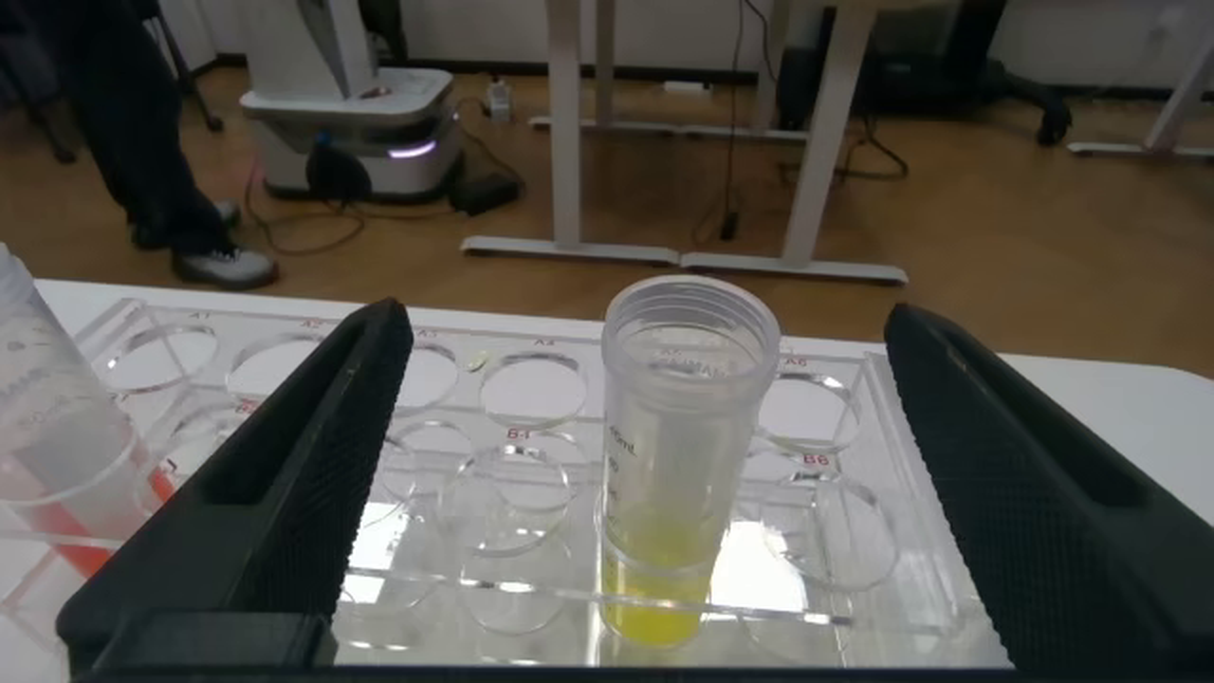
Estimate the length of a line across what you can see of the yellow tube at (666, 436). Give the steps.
Physical span ≈ 2.5 cm
Opposite edges: (607, 429), (749, 447)
Span in pixels = √((749 − 607)² + (447 − 429)²) = 143 px
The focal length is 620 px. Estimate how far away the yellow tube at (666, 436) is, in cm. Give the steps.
Distance from the camera = focal length × physical span / span in pixels = 620 × 2.5 / 143 = 10.8 cm
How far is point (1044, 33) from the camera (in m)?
2.644
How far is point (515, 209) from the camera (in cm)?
190.1
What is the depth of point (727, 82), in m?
2.913
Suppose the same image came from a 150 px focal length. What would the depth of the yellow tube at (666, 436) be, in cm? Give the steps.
Distance from the camera = focal length × physical span / span in pixels = 150 × 2.5 / 143 = 2.6 cm
